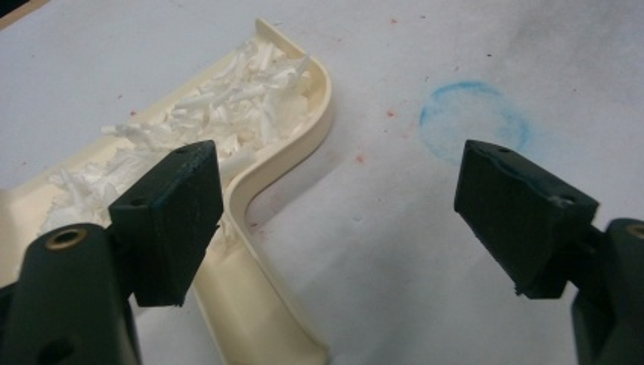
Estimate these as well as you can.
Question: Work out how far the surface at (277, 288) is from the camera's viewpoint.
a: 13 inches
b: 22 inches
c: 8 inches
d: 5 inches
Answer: d

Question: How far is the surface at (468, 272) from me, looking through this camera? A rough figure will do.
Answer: 5 inches

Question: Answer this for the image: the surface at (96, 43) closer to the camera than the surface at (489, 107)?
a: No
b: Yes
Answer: a

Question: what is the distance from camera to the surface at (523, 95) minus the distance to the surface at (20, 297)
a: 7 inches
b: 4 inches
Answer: b

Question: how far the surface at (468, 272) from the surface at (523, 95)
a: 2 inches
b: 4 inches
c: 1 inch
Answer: b

